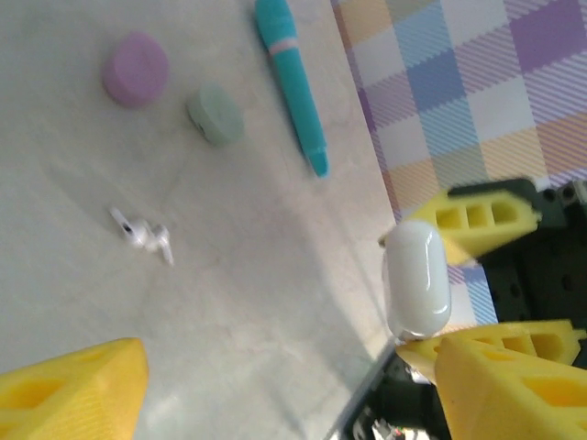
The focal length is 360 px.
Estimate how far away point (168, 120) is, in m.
0.32
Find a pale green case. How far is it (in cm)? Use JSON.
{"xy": [215, 113], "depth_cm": 33.4}
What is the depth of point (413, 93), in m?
0.69
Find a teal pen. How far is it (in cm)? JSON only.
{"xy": [292, 82], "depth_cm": 45.1}
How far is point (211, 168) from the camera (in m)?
0.35
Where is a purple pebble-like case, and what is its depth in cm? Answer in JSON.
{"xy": [135, 69], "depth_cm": 27.4}
